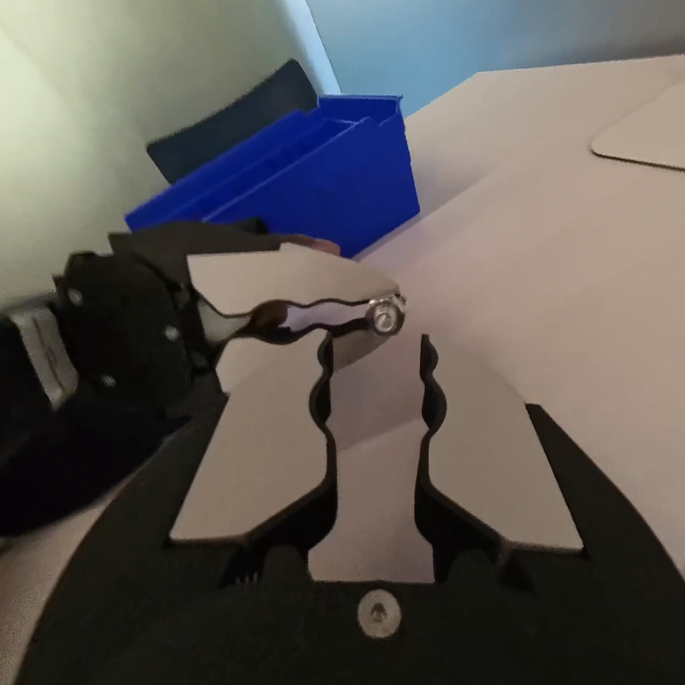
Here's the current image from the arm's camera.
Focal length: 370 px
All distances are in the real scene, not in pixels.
Say how far point <7, 75> is from point <206, 316>.
Answer:
1231mm
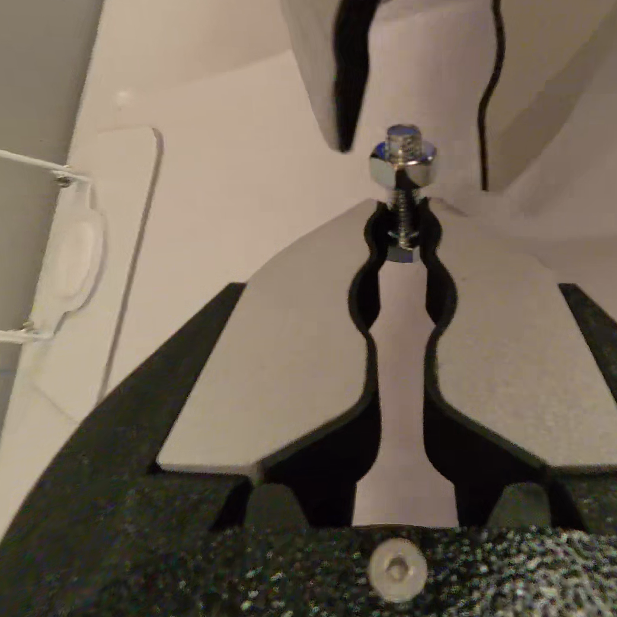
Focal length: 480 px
Say how far point <166, 389> is from point <431, 26>.
Answer:
191mm
